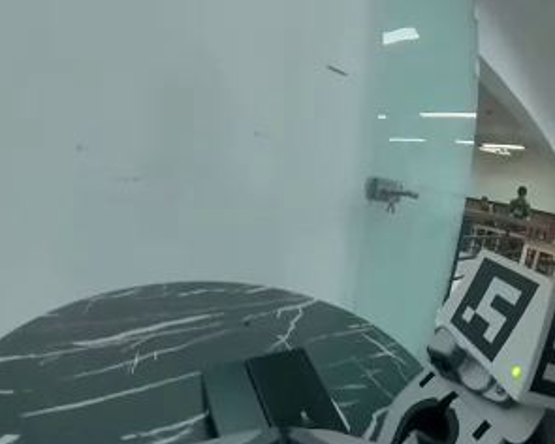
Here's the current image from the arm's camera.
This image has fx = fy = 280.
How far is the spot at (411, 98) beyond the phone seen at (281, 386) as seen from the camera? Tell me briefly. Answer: The spot at (411, 98) is farther by 90.2 cm.
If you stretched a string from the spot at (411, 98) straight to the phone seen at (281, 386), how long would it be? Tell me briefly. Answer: About 126.5 cm, straight-line.
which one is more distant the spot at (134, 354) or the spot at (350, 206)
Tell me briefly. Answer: The spot at (350, 206) is the farther one.
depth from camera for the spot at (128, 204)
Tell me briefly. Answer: It's roughly 71.0 cm from the lens.
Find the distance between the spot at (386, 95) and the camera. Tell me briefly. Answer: Roughly 109.0 cm.
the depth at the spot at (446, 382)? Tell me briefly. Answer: Roughly 16.5 cm.
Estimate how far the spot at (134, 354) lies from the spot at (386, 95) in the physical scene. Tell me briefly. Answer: About 119.7 cm.
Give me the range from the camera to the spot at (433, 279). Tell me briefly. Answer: I'd say 133.3 cm.
